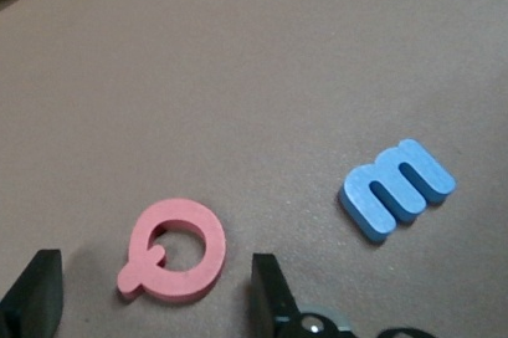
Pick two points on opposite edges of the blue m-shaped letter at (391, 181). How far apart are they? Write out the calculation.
Real span: about 2.3 cm
Edges: (376, 158), (414, 217)
Span in the image = sqrt((414 - 376)^2 + (217 - 158)^2) = 70 px
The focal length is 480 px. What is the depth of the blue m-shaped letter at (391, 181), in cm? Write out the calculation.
Distance = focal length * real span / span in the image = 480 * 2.3 / 70 = 15.8 cm
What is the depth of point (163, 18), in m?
0.23
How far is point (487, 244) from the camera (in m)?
0.16
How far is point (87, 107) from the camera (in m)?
0.20
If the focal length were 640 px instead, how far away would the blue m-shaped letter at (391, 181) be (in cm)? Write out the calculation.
Distance = focal length * real span / span in the image = 640 * 2.3 / 70 = 21.0 cm
